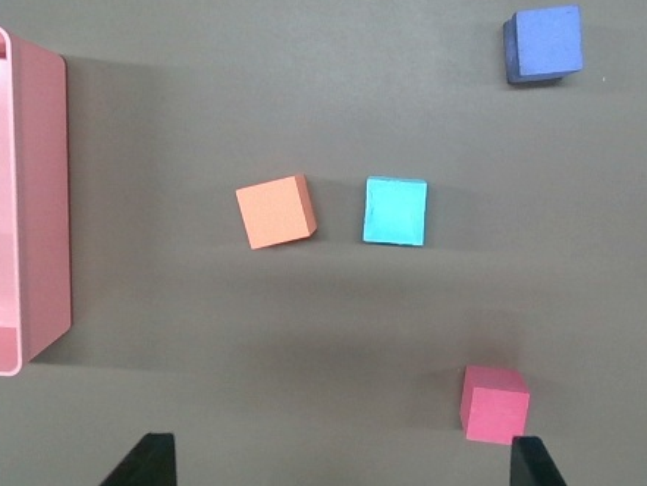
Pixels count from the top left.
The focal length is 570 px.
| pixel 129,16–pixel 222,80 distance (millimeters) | 114 |
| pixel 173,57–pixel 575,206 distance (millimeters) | 451 |
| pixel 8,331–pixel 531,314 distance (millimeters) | 583 |
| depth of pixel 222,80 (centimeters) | 60 |
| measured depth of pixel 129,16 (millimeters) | 604 |
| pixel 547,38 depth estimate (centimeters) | 50 |
